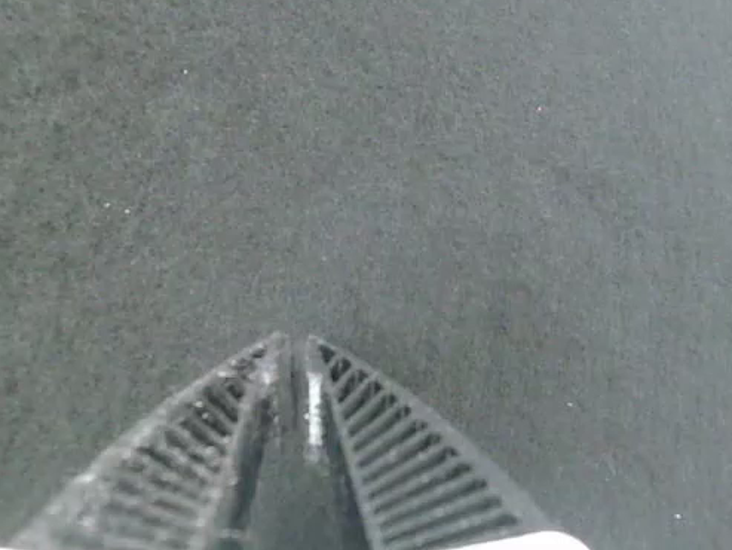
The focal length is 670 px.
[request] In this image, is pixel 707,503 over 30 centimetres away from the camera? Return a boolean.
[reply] False
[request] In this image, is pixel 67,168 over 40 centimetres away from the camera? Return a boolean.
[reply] False
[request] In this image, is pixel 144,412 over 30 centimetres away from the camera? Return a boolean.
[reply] False
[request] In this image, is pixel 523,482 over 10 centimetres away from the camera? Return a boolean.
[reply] True
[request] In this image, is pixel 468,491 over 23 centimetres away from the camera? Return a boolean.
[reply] False
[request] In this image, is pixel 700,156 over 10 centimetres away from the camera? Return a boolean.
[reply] True
